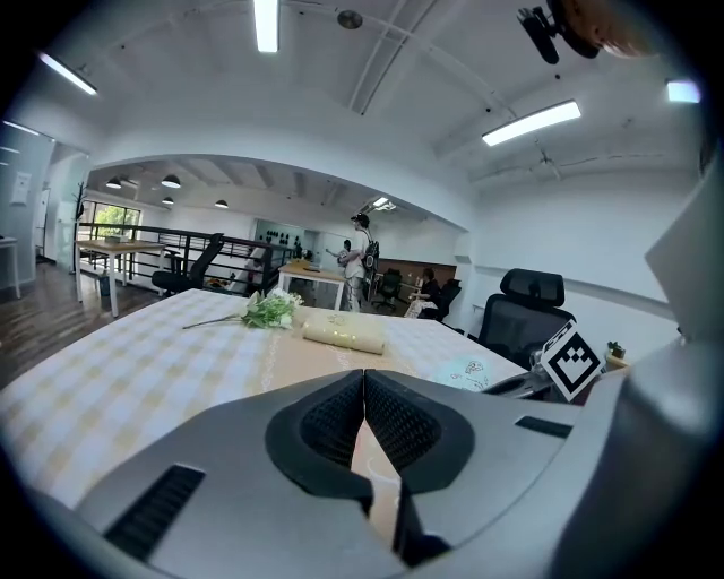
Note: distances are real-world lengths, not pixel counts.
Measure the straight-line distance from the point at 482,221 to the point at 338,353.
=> 13.5 feet
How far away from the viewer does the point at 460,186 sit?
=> 10.0 feet
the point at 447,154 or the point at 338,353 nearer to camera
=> the point at 338,353
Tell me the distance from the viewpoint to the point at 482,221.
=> 10.2 feet
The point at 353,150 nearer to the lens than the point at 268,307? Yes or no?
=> no
